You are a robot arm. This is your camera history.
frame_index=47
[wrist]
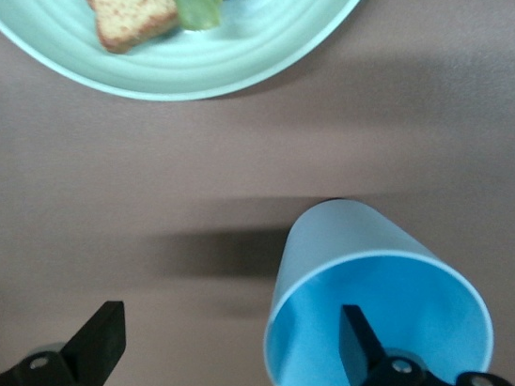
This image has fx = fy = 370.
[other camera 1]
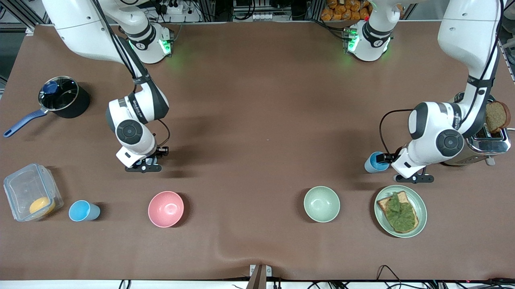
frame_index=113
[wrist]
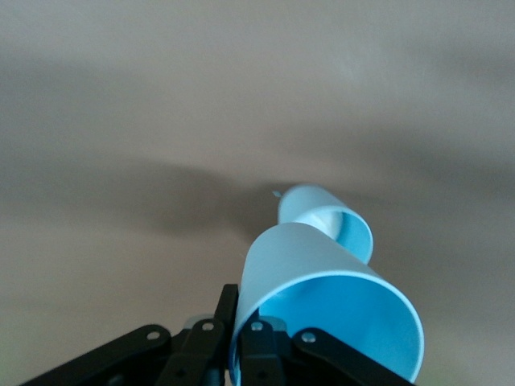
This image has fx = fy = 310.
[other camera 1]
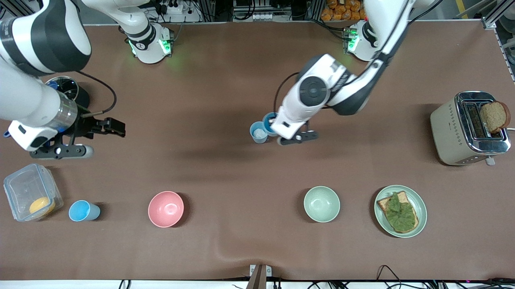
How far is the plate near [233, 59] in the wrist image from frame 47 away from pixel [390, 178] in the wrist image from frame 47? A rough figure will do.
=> 4 inches.
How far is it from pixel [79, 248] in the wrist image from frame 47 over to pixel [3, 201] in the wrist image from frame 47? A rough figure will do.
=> 2 inches.
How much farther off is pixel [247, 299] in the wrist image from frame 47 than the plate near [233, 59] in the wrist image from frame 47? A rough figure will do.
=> 2 inches.
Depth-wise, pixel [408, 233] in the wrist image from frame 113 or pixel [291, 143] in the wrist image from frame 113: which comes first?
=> Pixel [291, 143] in the wrist image from frame 113.
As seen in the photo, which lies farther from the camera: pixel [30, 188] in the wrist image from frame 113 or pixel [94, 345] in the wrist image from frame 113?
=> Pixel [94, 345] in the wrist image from frame 113.
